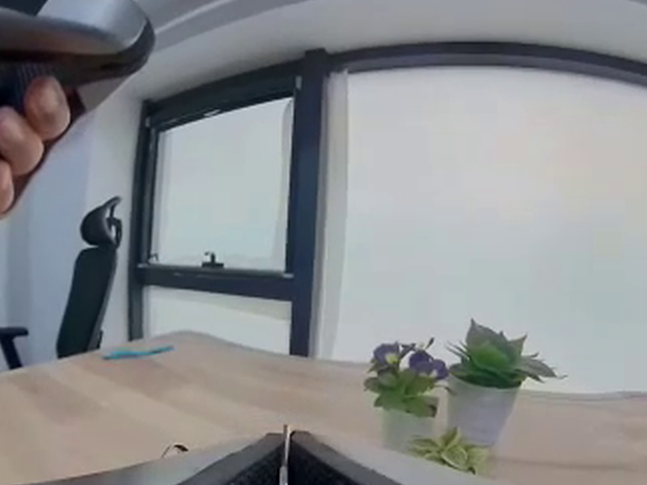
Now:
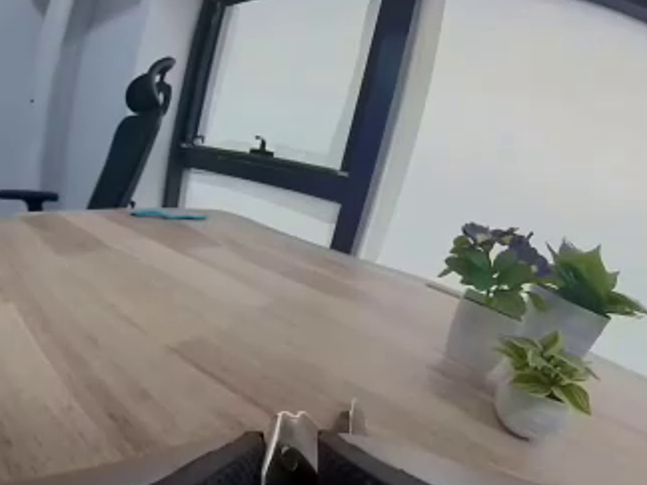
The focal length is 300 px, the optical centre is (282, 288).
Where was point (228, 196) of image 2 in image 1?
[188, 309]
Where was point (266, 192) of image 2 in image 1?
[222, 300]
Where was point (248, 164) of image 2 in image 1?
[202, 277]
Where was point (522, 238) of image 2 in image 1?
[421, 352]
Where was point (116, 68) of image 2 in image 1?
[68, 201]
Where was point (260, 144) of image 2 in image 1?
[210, 258]
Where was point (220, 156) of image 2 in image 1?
[176, 273]
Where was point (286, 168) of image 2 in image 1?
[236, 277]
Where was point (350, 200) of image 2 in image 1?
[299, 298]
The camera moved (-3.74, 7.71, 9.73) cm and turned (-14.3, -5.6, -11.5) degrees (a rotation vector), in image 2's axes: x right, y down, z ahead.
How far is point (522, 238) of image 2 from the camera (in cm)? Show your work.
Match in image 1: (421, 352)
Lens distortion: too large to triangulate
Depth ~ 23.9 cm
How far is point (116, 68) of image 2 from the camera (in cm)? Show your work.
Match in image 1: (68, 201)
Lens distortion: too large to triangulate
Depth ~ 106.6 cm
